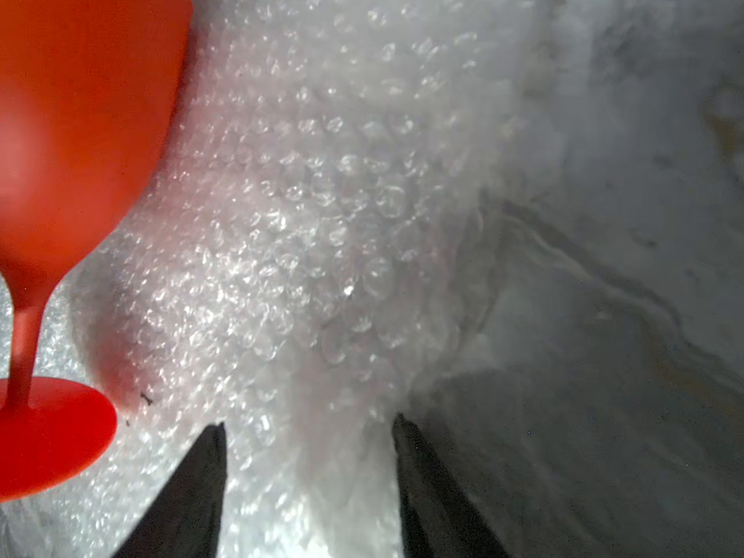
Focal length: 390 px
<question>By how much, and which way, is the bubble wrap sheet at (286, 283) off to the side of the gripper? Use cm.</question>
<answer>left: 1.0 cm</answer>
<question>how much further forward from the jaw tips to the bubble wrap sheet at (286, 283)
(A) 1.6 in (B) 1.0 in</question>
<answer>A</answer>
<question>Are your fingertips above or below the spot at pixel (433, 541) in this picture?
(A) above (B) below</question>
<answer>A</answer>
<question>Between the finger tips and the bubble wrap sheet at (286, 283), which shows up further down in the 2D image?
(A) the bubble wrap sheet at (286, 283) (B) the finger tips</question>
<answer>B</answer>
